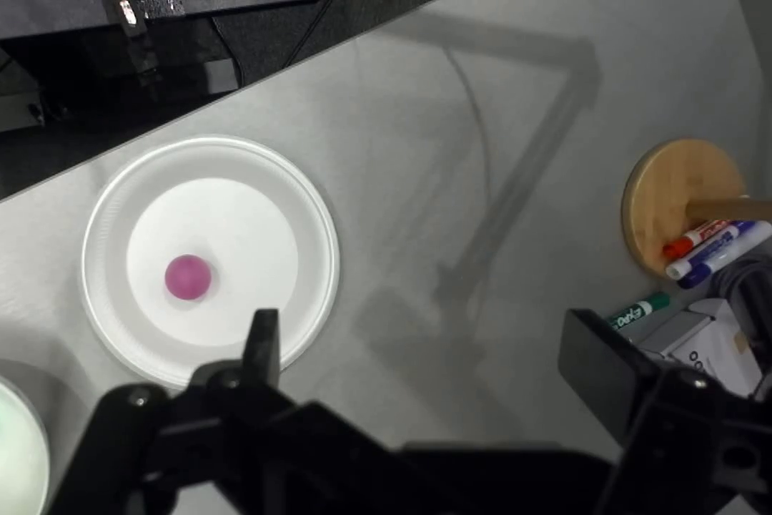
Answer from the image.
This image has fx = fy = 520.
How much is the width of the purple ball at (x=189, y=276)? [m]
0.039 m.
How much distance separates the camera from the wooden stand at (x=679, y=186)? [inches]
22.7 in.
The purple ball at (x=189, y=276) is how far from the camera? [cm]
43.9 cm.
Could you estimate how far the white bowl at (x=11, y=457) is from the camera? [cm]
43.5 cm.
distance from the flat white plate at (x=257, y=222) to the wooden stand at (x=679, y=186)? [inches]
18.3 in.
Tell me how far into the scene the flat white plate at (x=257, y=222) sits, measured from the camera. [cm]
48.0 cm.
